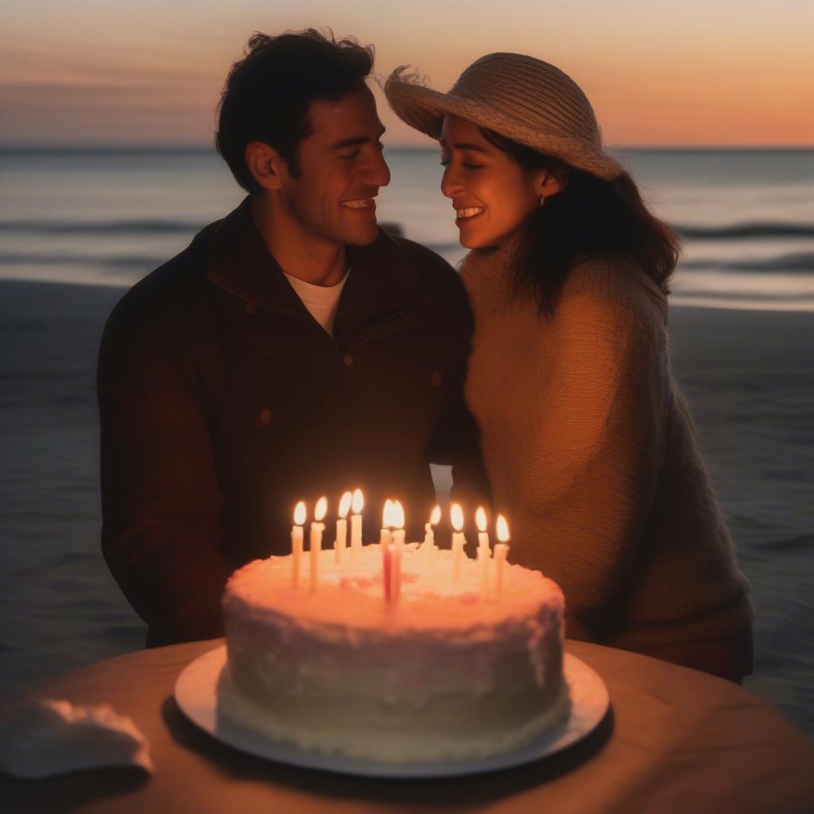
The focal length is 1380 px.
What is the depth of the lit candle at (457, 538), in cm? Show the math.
Edge pixels: (456, 503), (460, 579)
True span ≈ 13.8 cm
Apparent span = √((460 - 456)² + (579 - 503)²) = 76 px
Distance = focal length × true span / apparent span = 1380 × 13.8 / 76 = 250.6 cm
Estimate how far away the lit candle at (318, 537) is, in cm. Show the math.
Edge pixels: (322, 496), (310, 586)
True span ≈ 15.9 cm
Apparent span = √((322 - 310)² + (586 - 496)²) = 91 px
Distance = focal length × true span / apparent span = 1380 × 15.9 / 91 = 241.1 cm
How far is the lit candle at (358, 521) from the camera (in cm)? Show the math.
Edge pixels: (358, 488), (355, 553)
True span ≈ 12.4 cm
Apparent span = √((358 - 355)² + (553 - 488)²) = 65 px
Distance = focal length × true span / apparent span = 1380 × 12.4 / 65 = 263.3 cm
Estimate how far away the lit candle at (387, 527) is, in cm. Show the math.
Edge pixels: (387, 499), (384, 548)
True span ≈ 8.8 cm
Apparent span = √((387 - 384)² + (548 - 499)²) = 49 px
Distance = focal length × true span / apparent span = 1380 × 8.8 / 49 = 247.8 cm
